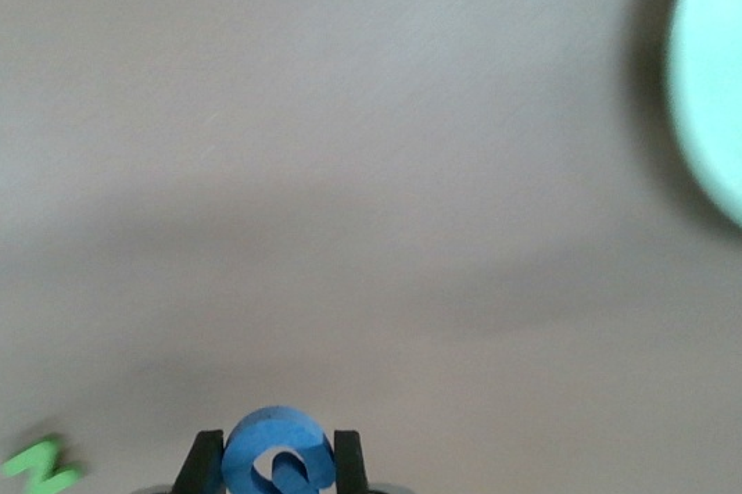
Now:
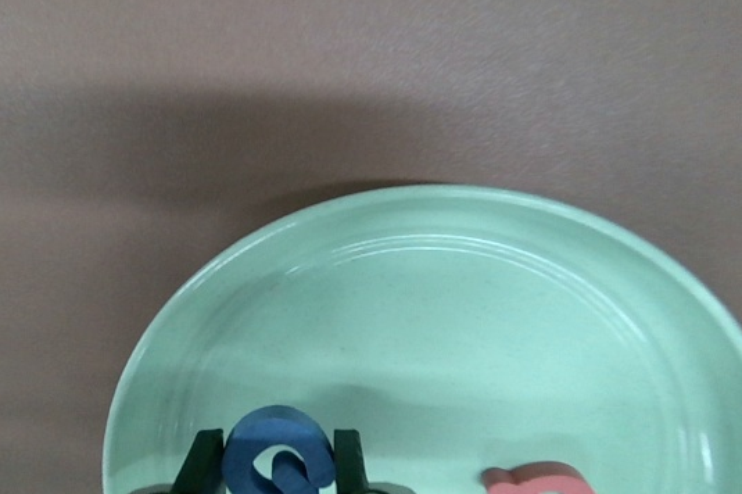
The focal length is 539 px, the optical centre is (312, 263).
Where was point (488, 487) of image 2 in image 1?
out of view
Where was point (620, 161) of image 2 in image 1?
out of view
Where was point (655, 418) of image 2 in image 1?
out of view
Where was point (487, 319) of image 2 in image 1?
out of view
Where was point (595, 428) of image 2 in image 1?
out of view
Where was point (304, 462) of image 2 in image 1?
moved
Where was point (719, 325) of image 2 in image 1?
out of view
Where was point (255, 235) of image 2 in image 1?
out of view
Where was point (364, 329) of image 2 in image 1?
out of view
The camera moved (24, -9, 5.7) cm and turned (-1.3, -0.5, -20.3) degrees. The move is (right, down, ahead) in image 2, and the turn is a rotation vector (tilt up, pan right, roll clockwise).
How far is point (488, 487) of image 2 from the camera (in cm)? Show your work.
In image 1: out of view, so can't triangulate
Depth ~ 17.6 cm
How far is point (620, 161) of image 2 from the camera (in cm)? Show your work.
In image 1: out of view, so can't triangulate
Depth ~ 15.3 cm
